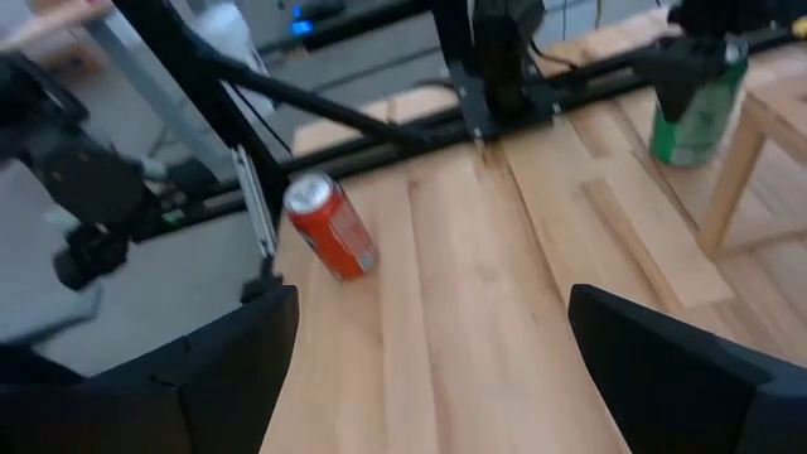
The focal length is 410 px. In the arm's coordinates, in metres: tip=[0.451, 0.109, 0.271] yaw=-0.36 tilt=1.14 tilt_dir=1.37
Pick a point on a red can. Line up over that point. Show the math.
Red can: pixel (330, 226)
Spot straight below the gripper: below the picture
Offset right in the picture ≈ -0.146 m
Offset up in the picture ≈ 0.229 m
Picture right, in the arm's axes = (cos(yaw), sin(yaw)) = (cos(-0.36), sin(-0.36)) = (0.936, -0.352)
Picture up, in the arm's axes = (-sin(yaw), cos(yaw)) = (0.352, 0.936)
Move = offset right × picture right + offset up × picture up = -0.146 × (0.936, -0.352) + 0.229 × (0.352, 0.936) = (-0.056, 0.266) m
Target = tip + move = (0.451, 0.109) + (-0.056, 0.266) = (0.395, 0.375) m
Length of the move = √((-0.056)² + 0.266²) = 0.272 m
Lined up before moving (within 0.02 m)? 0.272 ≥ 0.02, so no
